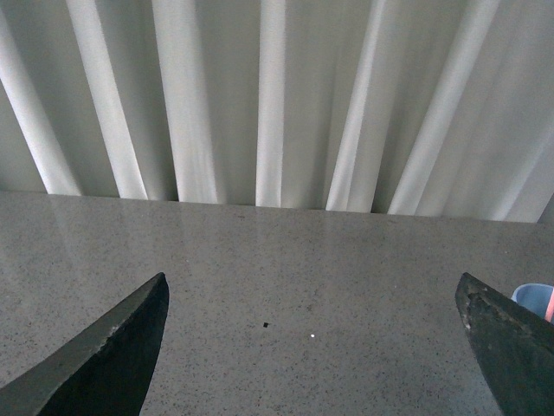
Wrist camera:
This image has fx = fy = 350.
Which vertical way does the arm shift, in its camera's picture, to aim straight at the blue cup at pixel (531,295)? Answer in JSON. -> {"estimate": "down"}
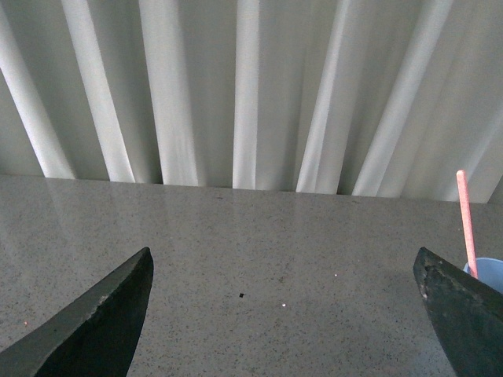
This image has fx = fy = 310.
Which vertical way does the arm shift, in its camera's picture, to aim straight at the blue cup at pixel (490,267)? Answer in JSON. -> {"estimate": "down"}
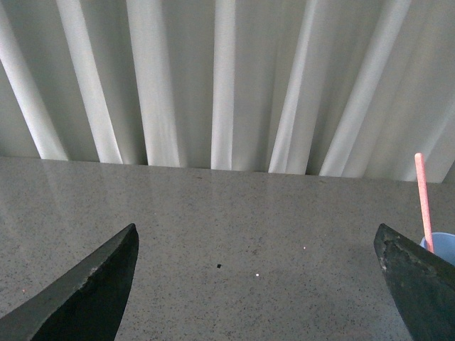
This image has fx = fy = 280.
Which vertical way does the arm shift, in its camera's picture, to aim straight at the blue cup at pixel (443,241)? Answer in JSON. -> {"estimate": "down"}
